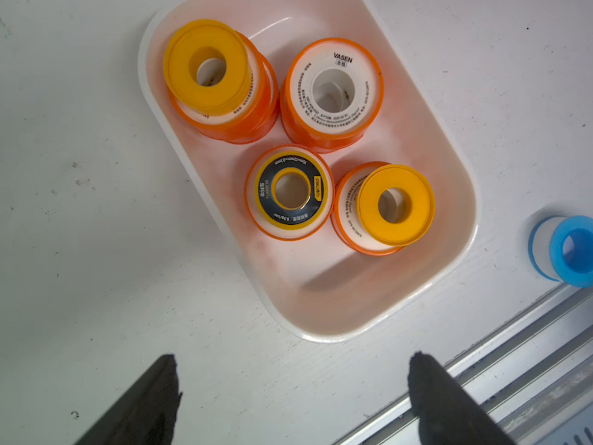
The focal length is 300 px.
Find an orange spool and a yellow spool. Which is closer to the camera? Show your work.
Orange spool: pixel (334, 81), depth: about 23.0 cm
Yellow spool: pixel (204, 47), depth: about 20.5 cm
Comparison: 20.5 < 23.0
Answer: yellow spool
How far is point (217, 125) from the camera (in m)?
0.221
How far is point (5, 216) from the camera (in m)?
0.259
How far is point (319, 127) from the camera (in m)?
0.219
